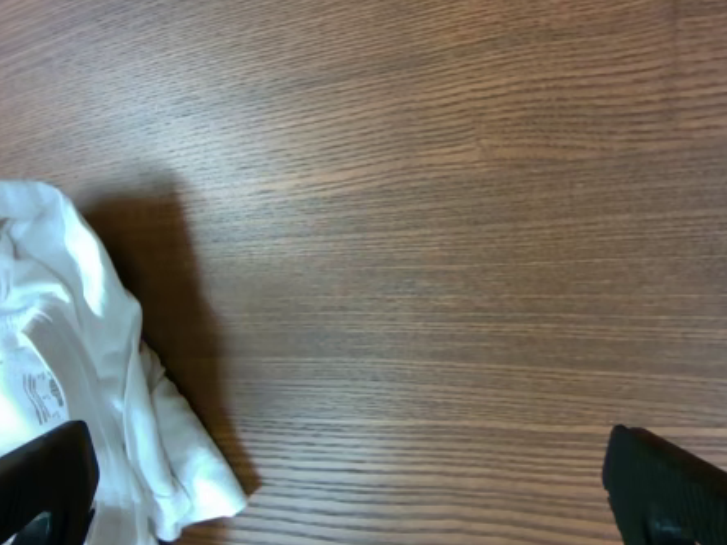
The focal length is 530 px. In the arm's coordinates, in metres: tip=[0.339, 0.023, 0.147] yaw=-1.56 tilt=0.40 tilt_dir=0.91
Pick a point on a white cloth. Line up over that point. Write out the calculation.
White cloth: at (15, 354)
Where the gripper would land: (471, 271)
Error right in the image ≈ -0.204 m
Error up in the image ≈ -0.042 m
Image right, in the arm's axes = (cos(yaw), sin(yaw)) = (cos(-1.56), sin(-1.56)) = (0.011, -1.000)
Image up, in the arm's axes = (-sin(yaw), cos(yaw)) = (1.000, 0.011)
Move = error right * image right + error up * image up = -0.204 * (0.011, -1.000) + (-0.042) * (1.000, 0.011) = (-0.044, 0.204) m
Target = tip + move = (0.339, 0.023) + (-0.044, 0.204) = (0.295, 0.227) m
Distance to move = sqrt((-0.044)^2 + 0.204^2) = 0.209 m
Lined up already (within 0.02 m)? 0.209 >= 0.02, so no
